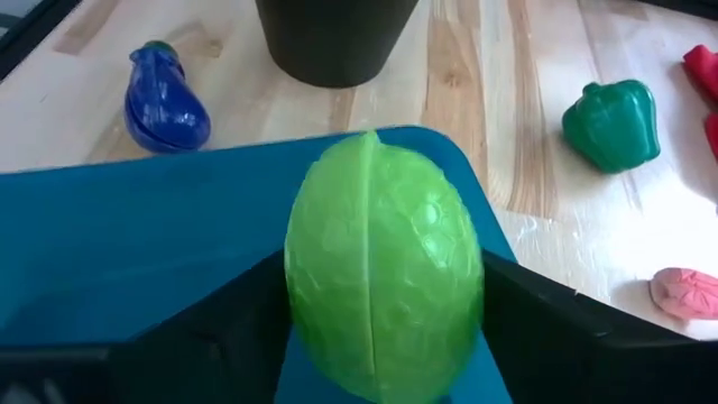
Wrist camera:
<question>If the round light-green fruit at pixel (381, 269) should be pushed toward the eggplant, do the fingers go on its right or left side in the camera image?</question>
<answer>right</answer>
<question>If I flick the pepper at pixel (611, 124) sideways toward whichever left-or-right border of the image is farthest, does it go right or left?</question>
<answer>left</answer>
<question>If a radar at the camera scanned the scene, which of the eggplant or the round light-green fruit at pixel (381, 269) would give the longer echo delay?</question>
<answer>the eggplant</answer>
<question>Would the horizontal pixel coordinate of the centre be smaller than that of the eggplant?</question>
<answer>no</answer>
<question>Once the picture is rotated 180 degrees, which would have the smaller top-origin y pixel value, the round light-green fruit at pixel (381, 269) or the eggplant?</question>
<answer>the round light-green fruit</answer>
<question>Advising a photographer using on-camera flash on two matching objects: which risks being underexposed, the eggplant or the round light-green fruit at pixel (381, 269)?</question>
<answer>the eggplant</answer>
